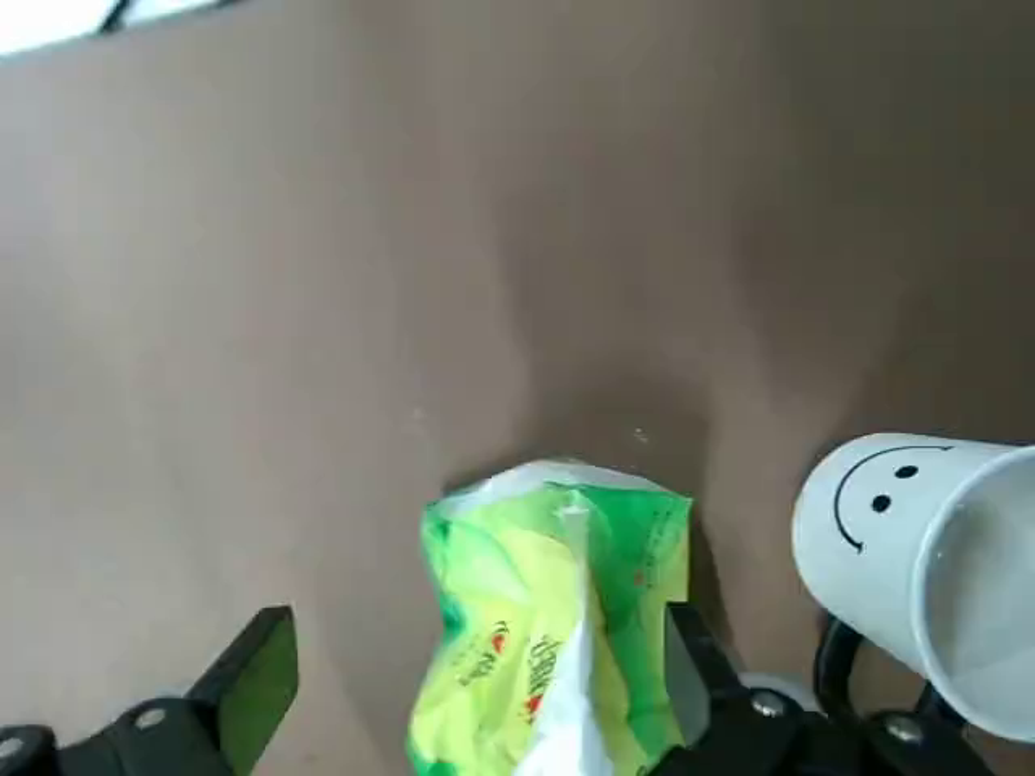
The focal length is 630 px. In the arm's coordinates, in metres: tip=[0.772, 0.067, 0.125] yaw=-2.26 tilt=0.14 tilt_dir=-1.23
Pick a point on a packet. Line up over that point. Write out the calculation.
Packet: at (558, 615)
Where the gripper would land: (483, 549)
Error right in the image ≈ 0.023 m
Error up in the image ≈ -0.016 m
Image right, in the arm's axes = (cos(yaw), sin(yaw)) = (cos(-2.26), sin(-2.26)) = (-0.636, -0.772)
Image up, in the arm's axes = (-sin(yaw), cos(yaw)) = (0.772, -0.636)
Move = error right · image right + error up · image up = 0.023 · (-0.636, -0.772) + (-0.016) · (0.772, -0.636) = (-0.027, -0.008) m
New position = tip + move = (0.772, 0.067) + (-0.027, -0.008) = (0.745, 0.059) m
Distance to move = √((-0.027)² + (-0.008)²) = 0.028 m
Lined up already (within 0.02 m)? 0.028 ≥ 0.02, so no
